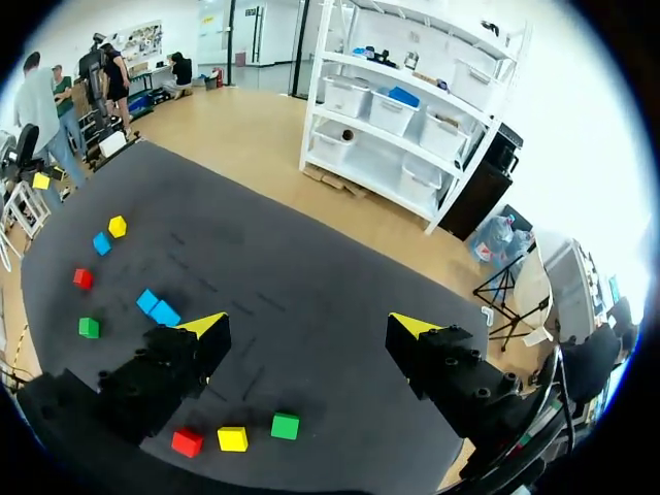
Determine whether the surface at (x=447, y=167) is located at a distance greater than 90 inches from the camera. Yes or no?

No

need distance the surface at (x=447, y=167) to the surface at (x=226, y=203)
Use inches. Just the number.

49.2

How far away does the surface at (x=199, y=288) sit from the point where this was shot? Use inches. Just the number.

12.0

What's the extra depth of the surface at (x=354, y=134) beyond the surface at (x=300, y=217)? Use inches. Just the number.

35.9

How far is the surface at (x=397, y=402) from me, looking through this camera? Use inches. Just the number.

9.3

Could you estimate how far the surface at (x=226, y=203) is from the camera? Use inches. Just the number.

16.4

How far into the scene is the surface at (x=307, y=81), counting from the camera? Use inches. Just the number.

104.5

